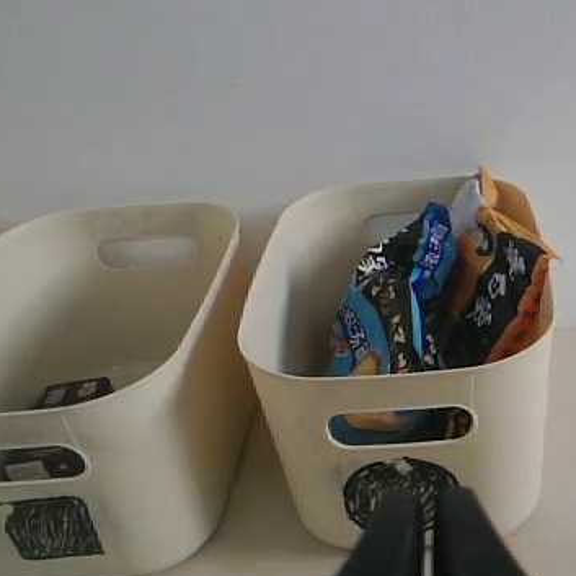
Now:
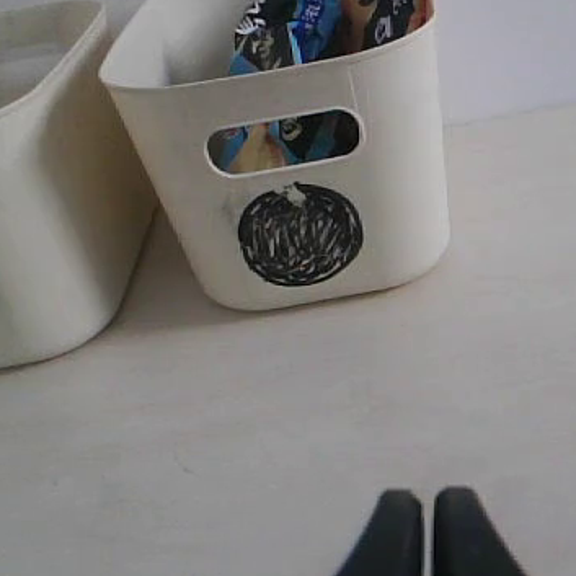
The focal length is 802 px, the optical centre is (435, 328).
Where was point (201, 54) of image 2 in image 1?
[320, 266]
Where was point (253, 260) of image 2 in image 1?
[354, 512]
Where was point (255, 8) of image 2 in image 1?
[378, 248]
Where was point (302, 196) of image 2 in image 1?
[409, 467]
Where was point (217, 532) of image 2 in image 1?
out of view
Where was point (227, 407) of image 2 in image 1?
out of view
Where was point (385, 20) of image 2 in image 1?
[500, 277]
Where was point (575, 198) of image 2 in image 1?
out of view
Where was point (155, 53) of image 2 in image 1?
[280, 272]
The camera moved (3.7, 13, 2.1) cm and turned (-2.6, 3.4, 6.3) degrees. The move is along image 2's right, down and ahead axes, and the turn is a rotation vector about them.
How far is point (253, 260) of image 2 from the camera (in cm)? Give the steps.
Same point in image 1: (354, 512)
Lens distortion: small
With the camera's turn undone = (354, 512) rotated by (2.6, -3.4, -6.3) degrees = (325, 486)
Disparity in y = 486 - 260 = 226 px
Pixels from centre = 486 - 328 = 158 px
Depth = (focal length * move down - pixels from centre * move ahead) / disparity = (802 * 13 - 158 * 2.1) / 226 = (10426 - 331.8) / 226 = 10094.2 / 226 = 44.7 cm
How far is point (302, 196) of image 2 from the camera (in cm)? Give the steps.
Same point in image 1: (409, 467)
Lens distortion: small
With the camera's turn undone = (409, 467) rotated by (2.6, -3.4, -6.3) degrees = (375, 435)
Disparity in y = 435 - 196 = 239 px
Pixels from centre = 435 - 328 = 107 px
Depth = (focal length * move down - pixels from centre * move ahead) / disparity = (802 * 13 - 107 * 2.1) / 239 = (10426 - 224.7) / 239 = 10201.3 / 239 = 42.7 cm
